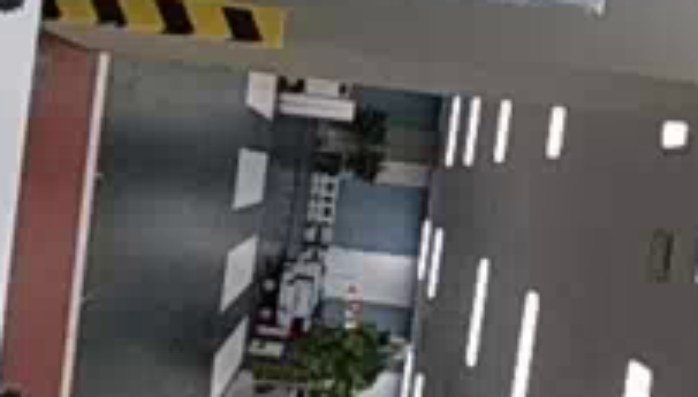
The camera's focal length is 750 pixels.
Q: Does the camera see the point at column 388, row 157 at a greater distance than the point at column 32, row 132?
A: yes
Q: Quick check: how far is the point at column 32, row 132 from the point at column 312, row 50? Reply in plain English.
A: I get 0.97 m.
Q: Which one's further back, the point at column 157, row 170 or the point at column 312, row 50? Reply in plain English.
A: That would be the point at column 157, row 170.
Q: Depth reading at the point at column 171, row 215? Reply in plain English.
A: That's 4.33 m.
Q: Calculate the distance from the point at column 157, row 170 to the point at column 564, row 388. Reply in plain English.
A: I get 3.19 m.
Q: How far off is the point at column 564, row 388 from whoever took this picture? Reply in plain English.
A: The depth is 5.25 m.
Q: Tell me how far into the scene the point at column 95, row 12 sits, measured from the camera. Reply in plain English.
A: About 2.03 m from the camera.
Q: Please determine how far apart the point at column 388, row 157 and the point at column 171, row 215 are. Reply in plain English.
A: About 6.00 m apart.
